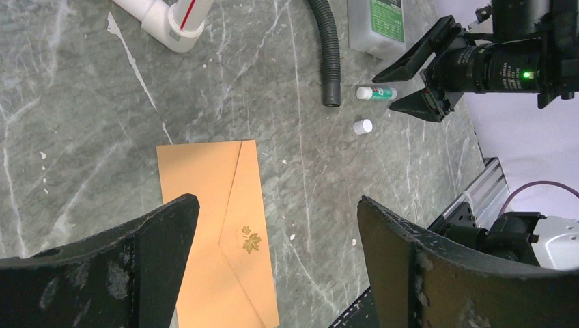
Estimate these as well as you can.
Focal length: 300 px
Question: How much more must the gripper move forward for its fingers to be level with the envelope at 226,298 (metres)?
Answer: About 0.007 m, forward only.

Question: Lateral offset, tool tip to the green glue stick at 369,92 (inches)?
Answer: That's 4.9 in to the right.

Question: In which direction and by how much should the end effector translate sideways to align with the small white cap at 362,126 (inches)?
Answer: About 4.4 in to the right.

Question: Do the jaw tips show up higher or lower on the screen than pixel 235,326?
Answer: In the image, the jaw tips appear higher than pixel 235,326.

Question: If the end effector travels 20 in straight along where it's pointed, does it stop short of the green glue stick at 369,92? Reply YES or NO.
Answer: NO

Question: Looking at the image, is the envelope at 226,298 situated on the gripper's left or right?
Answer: Should be left.

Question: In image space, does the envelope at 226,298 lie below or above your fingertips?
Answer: The envelope at 226,298 appears below the fingertips in the frame.

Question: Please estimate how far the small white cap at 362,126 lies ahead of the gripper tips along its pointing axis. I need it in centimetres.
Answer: Estimated 23.7 cm.

